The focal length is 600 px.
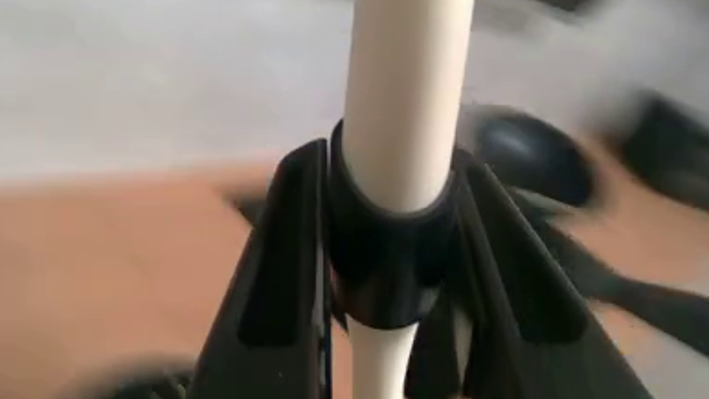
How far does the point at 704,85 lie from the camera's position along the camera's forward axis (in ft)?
5.943

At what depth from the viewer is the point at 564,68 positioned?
1450 mm

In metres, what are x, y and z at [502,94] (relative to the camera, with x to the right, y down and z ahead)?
(0.331, -0.237, 1.356)

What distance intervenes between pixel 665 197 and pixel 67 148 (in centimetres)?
145.6

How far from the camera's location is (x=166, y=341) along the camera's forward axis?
1.909 feet

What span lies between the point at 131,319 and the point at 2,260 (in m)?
0.137

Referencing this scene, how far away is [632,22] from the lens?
4.894 feet

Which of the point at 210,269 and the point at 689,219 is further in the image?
the point at 689,219

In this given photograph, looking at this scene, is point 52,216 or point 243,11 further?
point 243,11

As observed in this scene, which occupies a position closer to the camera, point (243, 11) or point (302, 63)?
point (243, 11)

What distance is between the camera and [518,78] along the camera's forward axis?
4.403 ft

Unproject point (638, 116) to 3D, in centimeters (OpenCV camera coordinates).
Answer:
(78.6, -23.1, 167.6)

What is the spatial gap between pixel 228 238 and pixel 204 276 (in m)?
0.085

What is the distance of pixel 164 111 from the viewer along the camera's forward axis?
801 mm

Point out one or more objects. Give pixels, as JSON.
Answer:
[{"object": "knife handle", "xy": [408, 30]}]

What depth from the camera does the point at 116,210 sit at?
70.4cm

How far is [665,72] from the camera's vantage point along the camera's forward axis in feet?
6.134

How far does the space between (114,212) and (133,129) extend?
0.139 metres
